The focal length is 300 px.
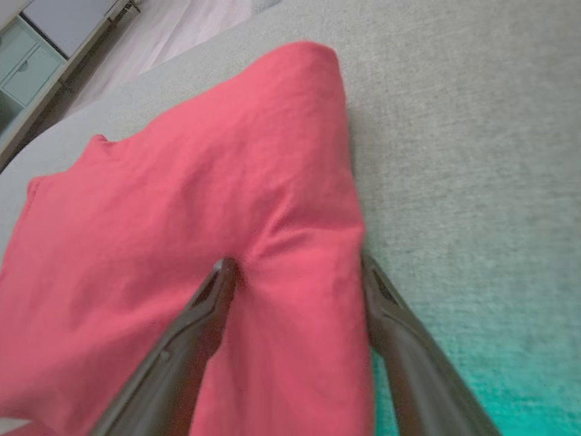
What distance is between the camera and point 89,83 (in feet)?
6.657

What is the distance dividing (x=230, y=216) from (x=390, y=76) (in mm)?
98

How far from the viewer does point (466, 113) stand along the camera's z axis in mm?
110

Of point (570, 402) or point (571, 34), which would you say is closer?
point (570, 402)

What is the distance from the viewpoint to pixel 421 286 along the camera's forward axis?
87 mm

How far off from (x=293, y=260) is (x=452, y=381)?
0.161ft

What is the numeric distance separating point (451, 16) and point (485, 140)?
79 millimetres

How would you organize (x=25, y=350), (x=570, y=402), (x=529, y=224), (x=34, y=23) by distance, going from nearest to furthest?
(x=570, y=402) < (x=529, y=224) < (x=25, y=350) < (x=34, y=23)

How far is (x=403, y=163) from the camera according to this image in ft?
0.362

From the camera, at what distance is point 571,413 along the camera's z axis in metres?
0.061

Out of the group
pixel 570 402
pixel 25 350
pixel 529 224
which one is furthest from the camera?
pixel 25 350

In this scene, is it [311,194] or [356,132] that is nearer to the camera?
[311,194]

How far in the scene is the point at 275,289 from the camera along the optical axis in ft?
0.293

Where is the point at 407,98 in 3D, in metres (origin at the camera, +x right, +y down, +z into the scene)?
(0.048, -0.049, 0.126)

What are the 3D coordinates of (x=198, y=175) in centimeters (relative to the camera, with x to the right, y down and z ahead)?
(-3.0, -1.4, 9.9)

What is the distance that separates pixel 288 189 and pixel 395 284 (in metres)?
0.044

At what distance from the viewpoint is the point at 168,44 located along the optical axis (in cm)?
169.5

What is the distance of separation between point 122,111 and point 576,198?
32.5 centimetres

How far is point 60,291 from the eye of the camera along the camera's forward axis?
0.348 ft

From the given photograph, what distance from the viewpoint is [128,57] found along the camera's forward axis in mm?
1938

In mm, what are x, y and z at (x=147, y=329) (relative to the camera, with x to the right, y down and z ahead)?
(-46, 35, 92)

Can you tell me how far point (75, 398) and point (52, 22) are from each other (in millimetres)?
2595

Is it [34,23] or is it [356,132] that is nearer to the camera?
[356,132]
